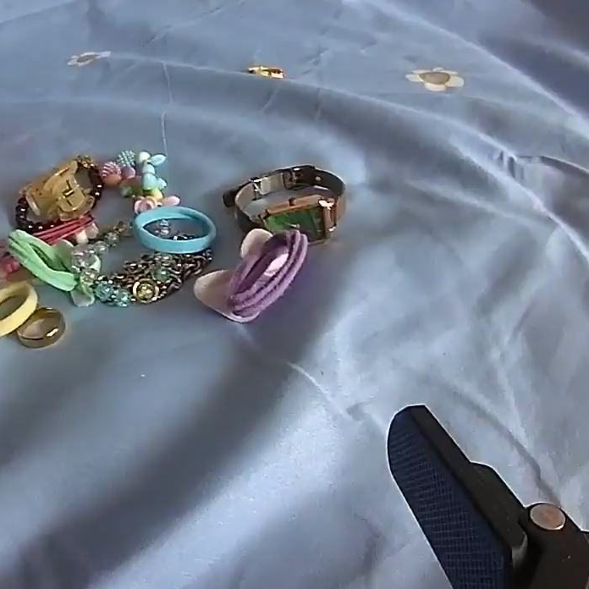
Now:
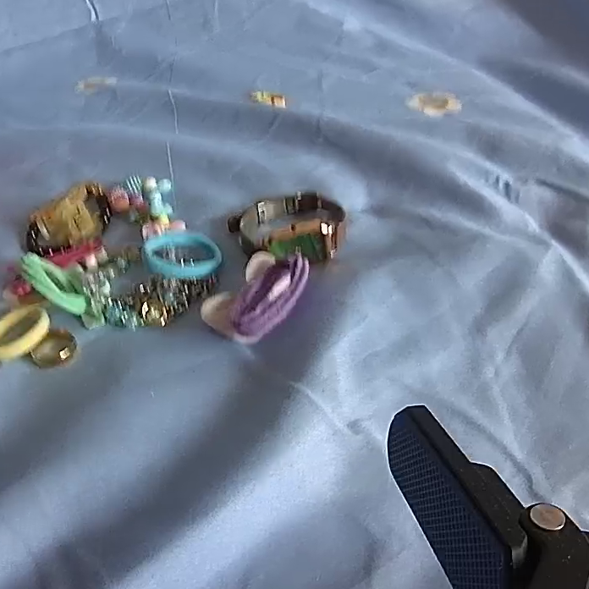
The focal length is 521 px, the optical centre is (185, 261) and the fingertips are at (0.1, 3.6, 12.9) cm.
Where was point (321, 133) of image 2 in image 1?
[319, 106]
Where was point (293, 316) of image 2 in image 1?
[291, 294]
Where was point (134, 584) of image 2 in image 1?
[123, 577]
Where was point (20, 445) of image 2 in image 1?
[7, 430]
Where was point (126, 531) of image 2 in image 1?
[114, 522]
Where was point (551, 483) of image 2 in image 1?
[558, 473]
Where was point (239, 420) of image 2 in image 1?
[234, 403]
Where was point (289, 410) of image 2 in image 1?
[286, 394]
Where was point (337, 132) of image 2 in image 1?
[335, 105]
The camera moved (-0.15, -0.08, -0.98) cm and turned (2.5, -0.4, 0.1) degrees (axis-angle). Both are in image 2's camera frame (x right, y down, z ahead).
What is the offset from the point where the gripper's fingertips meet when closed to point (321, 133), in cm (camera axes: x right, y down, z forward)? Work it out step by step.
In image 1: (319, 106)
Lens distortion: small
Without the rotation = (319, 106) rotated by (-2.5, 0.4, -0.1) degrees = (321, 130)
Shift in y = 130 - 133 = -3 px, too small to triangulate
Estimated depth ≈ 33.3 cm
Right of the camera ≈ 9.1 cm
Down from the camera ≈ -8.6 cm
Offset = (right, down, depth) - fingertips = (9.1, -8.6, 33.3) - (0.1, 3.6, 12.9) = (9.0, -12.2, 20.4) cm
Would the fingertips close on that exact spot? no
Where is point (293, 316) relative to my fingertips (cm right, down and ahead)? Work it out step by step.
In image 1: (291, 294)
Lens distortion: small
Without the rotation = (291, 294) rotated by (-2.5, 0.4, -0.1) degrees = (295, 317)
Shift in x = 295 - 293 = 2 px, too small to triangulate
Estimated depth ≈ 22.1 cm
Right of the camera = (x - centre x) × depth / focal length = (293 - 185) × 22.1 / 521 = 4.6 cm
Down from the camera = (y - centre y) × depth / focal length = (316 - 261) × 22.1 / 521 = 2.3 cm
Offset = (right, down, depth) - fingertips = (4.6, 2.3, 22.1) - (0.1, 3.6, 12.9) = (4.5, -1.3, 9.2) cm
Would the fingertips close on that exact spot? no
